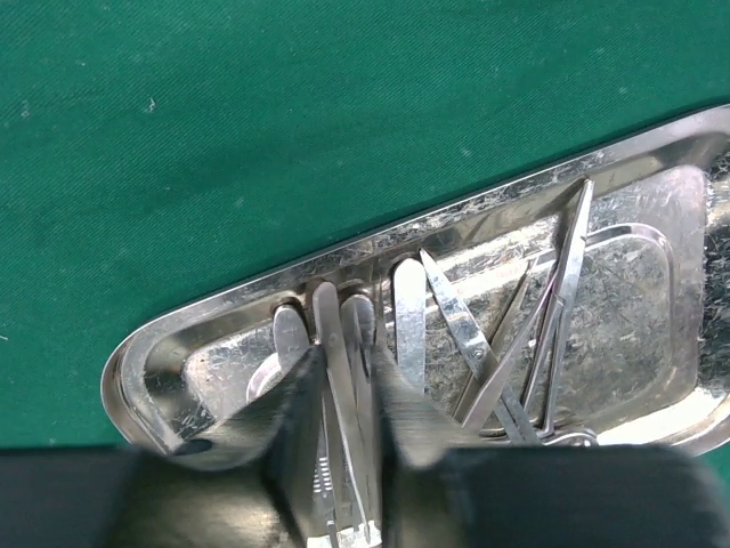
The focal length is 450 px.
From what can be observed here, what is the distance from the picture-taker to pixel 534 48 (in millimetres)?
125

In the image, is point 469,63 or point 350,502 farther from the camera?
point 350,502

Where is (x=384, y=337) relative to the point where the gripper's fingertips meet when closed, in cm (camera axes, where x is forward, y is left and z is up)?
(1.6, -1.3, 0.3)

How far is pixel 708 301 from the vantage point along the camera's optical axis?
17.9cm

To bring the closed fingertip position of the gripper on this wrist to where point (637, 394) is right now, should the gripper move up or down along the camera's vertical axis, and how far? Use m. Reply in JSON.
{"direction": "down", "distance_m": 0.028}

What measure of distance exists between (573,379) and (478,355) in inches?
1.92

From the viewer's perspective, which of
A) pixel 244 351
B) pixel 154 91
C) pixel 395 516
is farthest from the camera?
pixel 244 351

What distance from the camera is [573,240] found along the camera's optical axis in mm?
155

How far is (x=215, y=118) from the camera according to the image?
121 mm

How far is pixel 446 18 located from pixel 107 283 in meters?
0.13

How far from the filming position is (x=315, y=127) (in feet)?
0.41

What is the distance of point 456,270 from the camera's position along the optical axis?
15.5cm

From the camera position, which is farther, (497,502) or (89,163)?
(89,163)

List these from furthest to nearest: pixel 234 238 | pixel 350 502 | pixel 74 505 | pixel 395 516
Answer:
1. pixel 350 502
2. pixel 234 238
3. pixel 395 516
4. pixel 74 505

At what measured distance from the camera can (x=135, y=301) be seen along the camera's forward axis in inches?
5.56

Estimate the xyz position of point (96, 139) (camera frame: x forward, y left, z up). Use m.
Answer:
(0.119, 0.075, 0.037)

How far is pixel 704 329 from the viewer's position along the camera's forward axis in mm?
186

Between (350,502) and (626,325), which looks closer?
(626,325)

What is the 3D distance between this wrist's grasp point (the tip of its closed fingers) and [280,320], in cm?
2.6

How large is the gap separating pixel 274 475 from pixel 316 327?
0.313 feet

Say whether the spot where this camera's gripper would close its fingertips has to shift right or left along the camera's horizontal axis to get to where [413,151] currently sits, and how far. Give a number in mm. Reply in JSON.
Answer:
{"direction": "right", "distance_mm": 20}

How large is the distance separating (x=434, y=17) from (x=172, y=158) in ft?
0.27

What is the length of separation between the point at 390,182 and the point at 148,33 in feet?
0.24

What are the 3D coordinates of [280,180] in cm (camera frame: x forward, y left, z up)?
(13.1, 2.7, 2.9)

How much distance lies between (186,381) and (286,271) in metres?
0.06

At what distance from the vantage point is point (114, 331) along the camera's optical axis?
145 millimetres

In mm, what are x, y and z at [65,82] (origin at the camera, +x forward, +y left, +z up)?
(112, 78, 50)
